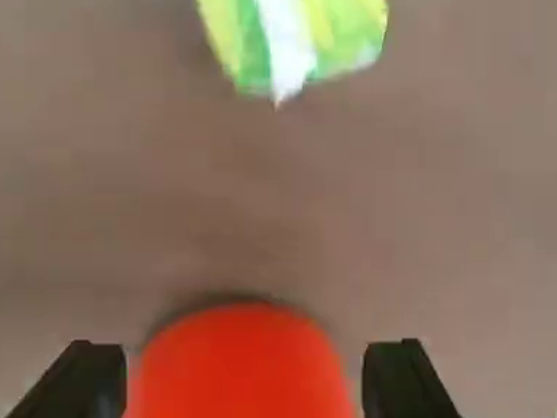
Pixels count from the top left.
<question>Say which is nearer to the lens: point (330, 287) or point (109, 10).
a: point (109, 10)
b: point (330, 287)</question>
<answer>a</answer>
<question>Say which is nearer to the lens: point (83, 168) or the orange bin at pixel (239, 410).
a: point (83, 168)
b: the orange bin at pixel (239, 410)</question>
<answer>b</answer>
<question>distance from camera to point (200, 126)?
a: 170.6 centimeters
b: 40.0 centimeters
c: 64.9 centimeters
d: 105.2 centimeters</question>
<answer>b</answer>
<question>How much distance separates the camera from point (300, 401)?
a: 36.9 centimeters
b: 53.4 centimeters
c: 77.3 centimeters
d: 111.9 centimeters</question>
<answer>a</answer>
<question>Point (300, 401) from the orange bin at pixel (239, 410), distance?
a: 4.2 centimeters
b: 2.7 centimeters</question>
<answer>a</answer>
<question>What is the depth value of point (334, 158)?
a: 41.8 centimeters
b: 5.8 centimeters
c: 21.6 centimeters
d: 11.2 centimeters</question>
<answer>a</answer>
